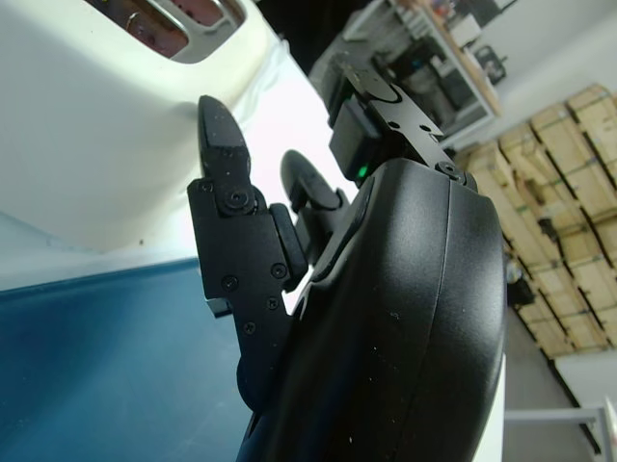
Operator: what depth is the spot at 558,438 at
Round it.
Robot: 232 cm
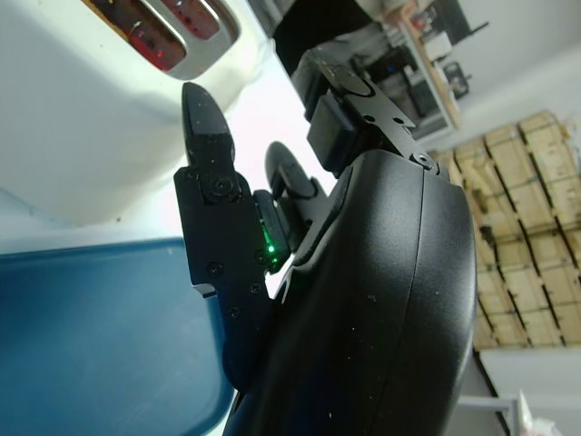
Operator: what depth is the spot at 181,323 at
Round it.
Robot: 24 cm
